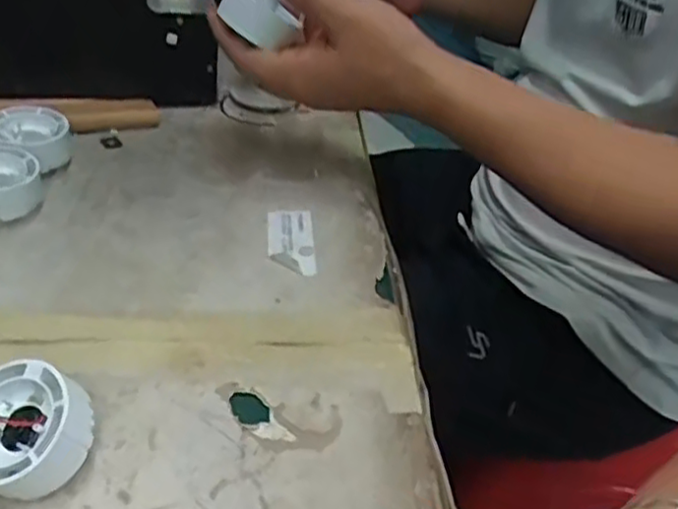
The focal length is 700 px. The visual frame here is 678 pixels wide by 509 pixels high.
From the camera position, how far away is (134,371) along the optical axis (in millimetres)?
354

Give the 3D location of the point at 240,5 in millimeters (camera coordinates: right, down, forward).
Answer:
(-64, -163, 460)

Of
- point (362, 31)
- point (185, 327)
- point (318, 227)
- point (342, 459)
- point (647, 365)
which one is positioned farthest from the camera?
point (647, 365)

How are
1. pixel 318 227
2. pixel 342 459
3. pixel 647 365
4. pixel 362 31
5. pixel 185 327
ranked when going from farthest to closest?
pixel 647 365 → pixel 318 227 → pixel 362 31 → pixel 185 327 → pixel 342 459

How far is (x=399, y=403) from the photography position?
1.152ft

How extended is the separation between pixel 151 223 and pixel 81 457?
20.0cm

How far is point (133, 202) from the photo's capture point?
0.485 meters

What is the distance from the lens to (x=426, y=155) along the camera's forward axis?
82.1 cm

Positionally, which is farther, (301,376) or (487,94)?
(487,94)

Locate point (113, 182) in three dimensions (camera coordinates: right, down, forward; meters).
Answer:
(-0.163, -0.052, 0.504)

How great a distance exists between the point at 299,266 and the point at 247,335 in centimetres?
7.2

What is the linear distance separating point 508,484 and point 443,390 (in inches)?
6.10

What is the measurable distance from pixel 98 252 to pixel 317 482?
213 mm

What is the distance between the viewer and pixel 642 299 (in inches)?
23.12

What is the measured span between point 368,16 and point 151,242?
194mm

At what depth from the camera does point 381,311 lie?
15.97 inches

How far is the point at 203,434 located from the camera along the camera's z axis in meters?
0.327

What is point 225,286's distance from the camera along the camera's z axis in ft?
1.351

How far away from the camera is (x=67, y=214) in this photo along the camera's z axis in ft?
1.532

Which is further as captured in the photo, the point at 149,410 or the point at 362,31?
the point at 362,31

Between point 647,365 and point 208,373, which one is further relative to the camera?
point 647,365

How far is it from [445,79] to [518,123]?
2.23 inches

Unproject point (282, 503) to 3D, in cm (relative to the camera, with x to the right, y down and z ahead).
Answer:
(-2.4, 10.7, 30.2)
